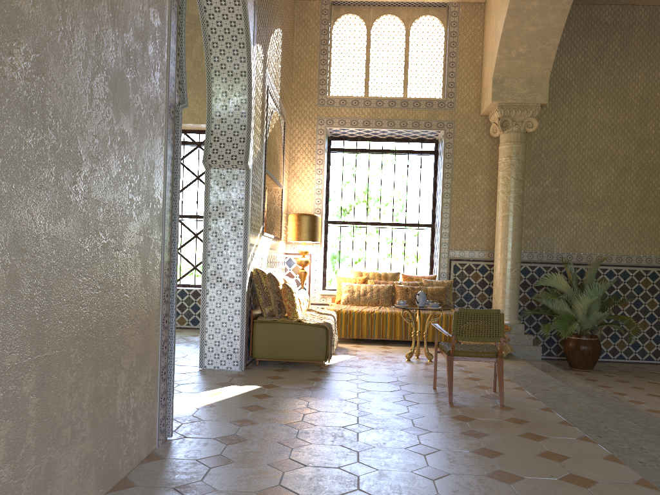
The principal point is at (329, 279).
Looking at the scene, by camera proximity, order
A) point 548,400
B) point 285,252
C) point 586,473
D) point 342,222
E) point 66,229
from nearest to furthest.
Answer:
point 66,229 < point 586,473 < point 548,400 < point 285,252 < point 342,222

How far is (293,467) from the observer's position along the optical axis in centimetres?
473

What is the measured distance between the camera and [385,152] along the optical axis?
14.5 meters

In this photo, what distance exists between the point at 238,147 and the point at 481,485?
608 centimetres

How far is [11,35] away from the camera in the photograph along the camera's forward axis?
277 centimetres

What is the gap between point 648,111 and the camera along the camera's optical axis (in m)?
13.3

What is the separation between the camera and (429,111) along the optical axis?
533 inches

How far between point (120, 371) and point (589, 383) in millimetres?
8276

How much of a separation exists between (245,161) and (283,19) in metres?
4.89

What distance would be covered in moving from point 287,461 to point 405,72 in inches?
444

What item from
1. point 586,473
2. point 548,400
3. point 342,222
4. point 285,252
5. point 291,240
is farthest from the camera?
point 342,222

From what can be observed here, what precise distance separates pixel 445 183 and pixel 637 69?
513cm

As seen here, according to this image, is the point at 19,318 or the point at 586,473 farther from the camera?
the point at 586,473

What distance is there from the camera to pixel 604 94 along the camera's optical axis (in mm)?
13323

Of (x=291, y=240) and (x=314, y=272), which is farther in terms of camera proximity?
(x=314, y=272)

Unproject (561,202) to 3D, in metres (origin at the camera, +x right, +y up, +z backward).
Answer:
(5.44, 1.81, -13.44)

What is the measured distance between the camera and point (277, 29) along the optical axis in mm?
11078

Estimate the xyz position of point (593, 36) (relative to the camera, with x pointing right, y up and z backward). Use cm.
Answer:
(614, 567, -1331)

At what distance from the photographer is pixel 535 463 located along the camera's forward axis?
506 centimetres

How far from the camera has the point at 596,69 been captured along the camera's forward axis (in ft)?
43.7

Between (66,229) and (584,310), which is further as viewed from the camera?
(584,310)

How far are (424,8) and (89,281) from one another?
1259 cm

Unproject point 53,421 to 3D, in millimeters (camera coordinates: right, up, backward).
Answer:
(-1597, -824, -3300)
